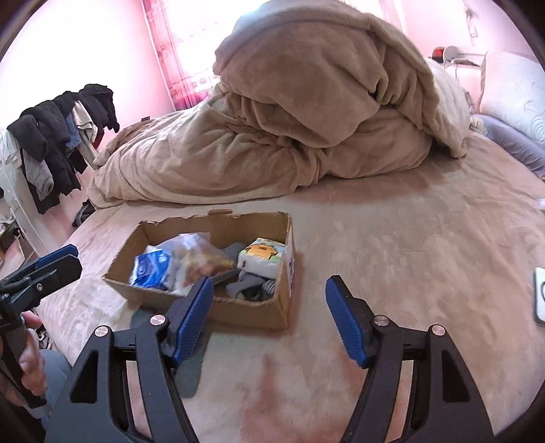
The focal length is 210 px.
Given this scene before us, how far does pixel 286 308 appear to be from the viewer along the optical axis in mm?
202

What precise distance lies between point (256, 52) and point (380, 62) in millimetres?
189

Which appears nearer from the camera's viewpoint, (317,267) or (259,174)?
(317,267)

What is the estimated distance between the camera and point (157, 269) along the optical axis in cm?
23.1

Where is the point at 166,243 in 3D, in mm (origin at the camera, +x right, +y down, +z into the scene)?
(-133, 26, 249)

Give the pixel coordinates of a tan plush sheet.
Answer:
[392, 239]

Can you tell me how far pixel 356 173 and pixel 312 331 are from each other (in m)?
0.329

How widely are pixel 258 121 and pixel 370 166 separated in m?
0.244

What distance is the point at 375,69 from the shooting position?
0.222 meters

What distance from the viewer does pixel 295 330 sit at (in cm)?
19.7

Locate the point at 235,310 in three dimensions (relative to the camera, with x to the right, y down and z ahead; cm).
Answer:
(-3.0, 7.9, 17.8)

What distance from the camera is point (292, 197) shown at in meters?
0.398

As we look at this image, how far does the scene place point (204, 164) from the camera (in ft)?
1.331

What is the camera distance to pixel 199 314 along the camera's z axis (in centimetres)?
9.1

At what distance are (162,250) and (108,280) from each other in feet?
0.308

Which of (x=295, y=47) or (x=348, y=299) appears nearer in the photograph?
(x=348, y=299)

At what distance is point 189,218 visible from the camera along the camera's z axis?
0.284m

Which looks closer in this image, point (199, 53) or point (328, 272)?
point (328, 272)
